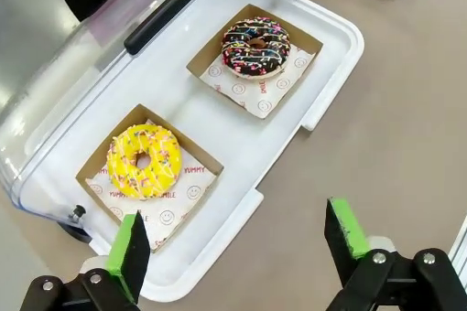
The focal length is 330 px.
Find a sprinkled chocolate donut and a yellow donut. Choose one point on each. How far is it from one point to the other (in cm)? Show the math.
Sprinkled chocolate donut: at (255, 45), depth ≈ 43.6 cm
Yellow donut: at (139, 184), depth ≈ 37.2 cm
Difference in the image plane ≈ 22.4 cm
Depth difference = 43.6 − 37.2 = 6.4 cm
Total distance = √(difference in the image plane² + depth difference²) = √(22.4² + 6.4²) = 23.3 cm
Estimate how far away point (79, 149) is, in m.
0.426
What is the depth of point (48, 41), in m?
1.766
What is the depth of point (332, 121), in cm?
42.2
